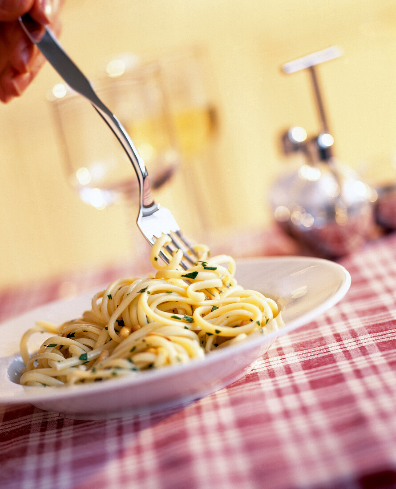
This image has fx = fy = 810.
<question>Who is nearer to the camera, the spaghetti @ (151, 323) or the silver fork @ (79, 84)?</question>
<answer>The spaghetti</answer>
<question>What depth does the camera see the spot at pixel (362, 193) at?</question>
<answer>61.3 cm</answer>
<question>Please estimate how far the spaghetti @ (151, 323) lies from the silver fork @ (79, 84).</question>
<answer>16.0 cm</answer>
